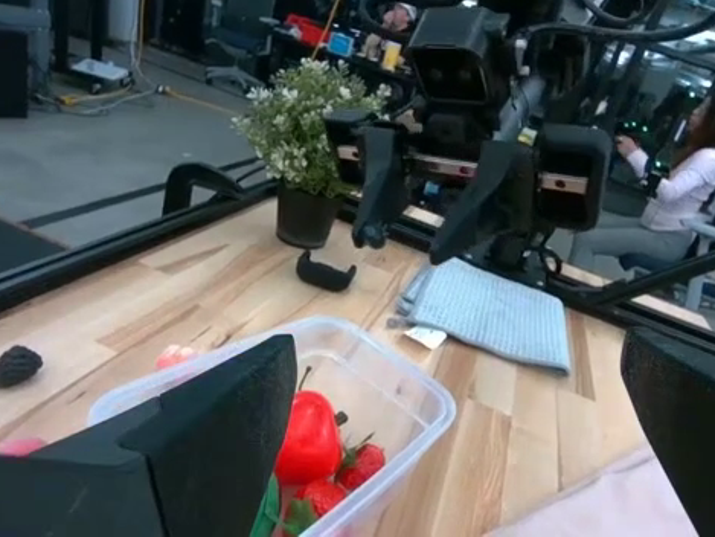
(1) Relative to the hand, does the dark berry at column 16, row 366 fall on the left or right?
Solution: left
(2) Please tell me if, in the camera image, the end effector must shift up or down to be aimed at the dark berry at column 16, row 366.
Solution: down
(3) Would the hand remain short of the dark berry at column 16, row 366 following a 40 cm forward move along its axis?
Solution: nope
